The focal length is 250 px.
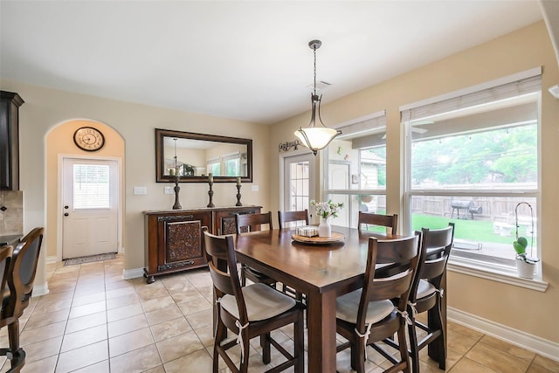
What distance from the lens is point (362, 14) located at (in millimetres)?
1832

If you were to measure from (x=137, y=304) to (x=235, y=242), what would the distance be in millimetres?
1649

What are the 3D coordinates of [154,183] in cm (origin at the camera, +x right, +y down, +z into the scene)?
(-190, -5, 380)

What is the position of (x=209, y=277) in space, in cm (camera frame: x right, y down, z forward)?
(-101, 130, 359)

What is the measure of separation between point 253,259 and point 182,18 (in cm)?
184

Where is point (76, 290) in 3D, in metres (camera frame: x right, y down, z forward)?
(-2.56, 1.31, 3.15)

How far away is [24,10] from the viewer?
5.82 ft

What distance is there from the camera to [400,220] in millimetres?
2850

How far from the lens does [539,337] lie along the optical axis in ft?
6.34

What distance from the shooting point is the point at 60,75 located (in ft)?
9.11

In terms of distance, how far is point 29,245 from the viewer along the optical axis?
1537 mm

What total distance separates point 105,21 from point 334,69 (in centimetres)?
206

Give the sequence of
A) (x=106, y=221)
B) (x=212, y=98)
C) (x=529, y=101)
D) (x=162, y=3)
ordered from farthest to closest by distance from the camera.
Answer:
(x=106, y=221) → (x=212, y=98) → (x=529, y=101) → (x=162, y=3)

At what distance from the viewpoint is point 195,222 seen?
12.1ft

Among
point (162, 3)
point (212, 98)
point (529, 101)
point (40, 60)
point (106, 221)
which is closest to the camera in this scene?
point (162, 3)

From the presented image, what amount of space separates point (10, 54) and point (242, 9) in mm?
2301

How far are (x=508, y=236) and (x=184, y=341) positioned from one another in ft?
9.65

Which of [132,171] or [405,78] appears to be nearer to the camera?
[405,78]

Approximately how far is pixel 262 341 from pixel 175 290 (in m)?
1.74

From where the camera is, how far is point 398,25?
1.95 m

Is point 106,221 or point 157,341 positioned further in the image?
point 106,221

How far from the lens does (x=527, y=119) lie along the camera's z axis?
210 cm

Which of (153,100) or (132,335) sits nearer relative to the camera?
(132,335)
